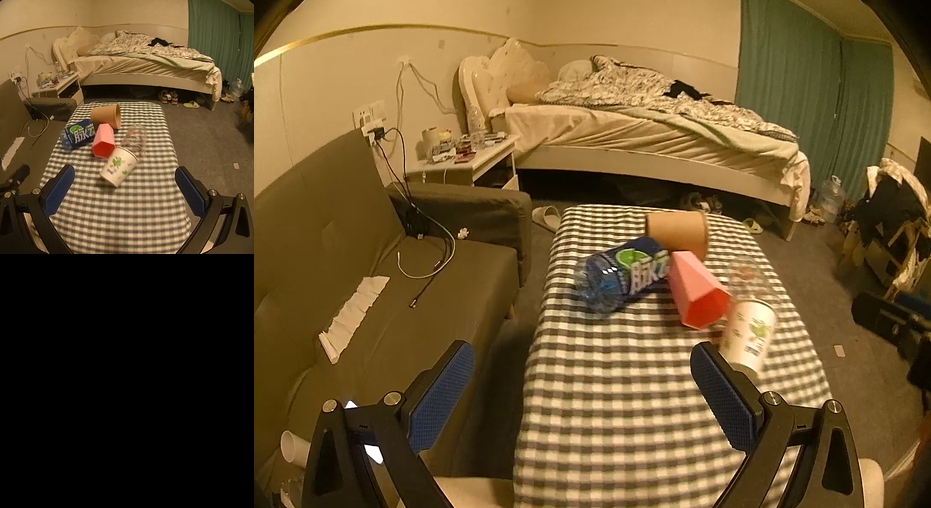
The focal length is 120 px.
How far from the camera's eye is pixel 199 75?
1.142 meters

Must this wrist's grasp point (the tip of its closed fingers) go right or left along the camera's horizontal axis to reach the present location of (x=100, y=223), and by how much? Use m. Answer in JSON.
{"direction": "left", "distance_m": 0.059}

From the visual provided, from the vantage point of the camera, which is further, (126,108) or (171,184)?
(126,108)

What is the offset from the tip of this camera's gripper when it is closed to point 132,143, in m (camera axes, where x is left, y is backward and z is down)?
(-0.015, -0.173, 0.000)

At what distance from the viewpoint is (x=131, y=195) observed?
0.839 ft

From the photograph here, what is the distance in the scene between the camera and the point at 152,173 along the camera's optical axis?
11.73 inches

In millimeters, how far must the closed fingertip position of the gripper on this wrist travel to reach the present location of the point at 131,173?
192

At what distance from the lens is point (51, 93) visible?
0.935 meters

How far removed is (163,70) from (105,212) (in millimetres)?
1377

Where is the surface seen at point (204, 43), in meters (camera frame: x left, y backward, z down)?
(-1.848, -1.880, -2.008)

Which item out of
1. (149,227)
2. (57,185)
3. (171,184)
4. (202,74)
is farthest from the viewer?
(202,74)

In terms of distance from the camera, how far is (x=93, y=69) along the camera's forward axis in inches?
51.74

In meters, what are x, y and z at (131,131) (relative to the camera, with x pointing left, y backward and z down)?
(-0.013, -0.334, 0.013)

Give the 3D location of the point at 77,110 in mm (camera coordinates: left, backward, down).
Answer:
(230, -526, -79)

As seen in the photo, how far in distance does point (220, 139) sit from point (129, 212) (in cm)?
130.1

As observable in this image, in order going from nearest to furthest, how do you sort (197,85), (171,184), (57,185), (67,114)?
(57,185)
(171,184)
(67,114)
(197,85)

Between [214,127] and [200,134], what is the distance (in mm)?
294

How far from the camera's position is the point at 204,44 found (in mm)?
1896

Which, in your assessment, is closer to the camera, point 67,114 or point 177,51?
point 67,114

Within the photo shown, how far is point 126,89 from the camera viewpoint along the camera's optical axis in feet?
5.911

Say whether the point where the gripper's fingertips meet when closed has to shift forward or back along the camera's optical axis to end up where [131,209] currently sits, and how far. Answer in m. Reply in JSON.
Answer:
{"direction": "forward", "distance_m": 0.101}

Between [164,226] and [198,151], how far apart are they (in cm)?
93.7

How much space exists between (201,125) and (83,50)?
1.833 metres

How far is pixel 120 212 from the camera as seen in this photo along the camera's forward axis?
224 mm

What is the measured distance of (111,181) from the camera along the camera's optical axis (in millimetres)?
240

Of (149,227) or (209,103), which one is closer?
(149,227)

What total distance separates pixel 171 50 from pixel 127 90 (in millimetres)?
888
